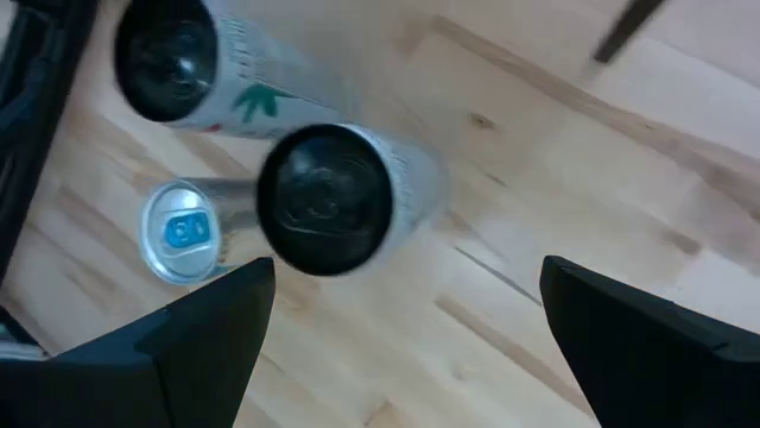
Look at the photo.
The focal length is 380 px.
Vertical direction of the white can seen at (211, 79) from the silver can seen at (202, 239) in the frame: up
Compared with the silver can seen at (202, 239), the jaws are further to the right in the image.
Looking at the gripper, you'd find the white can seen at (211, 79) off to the left in this shot.
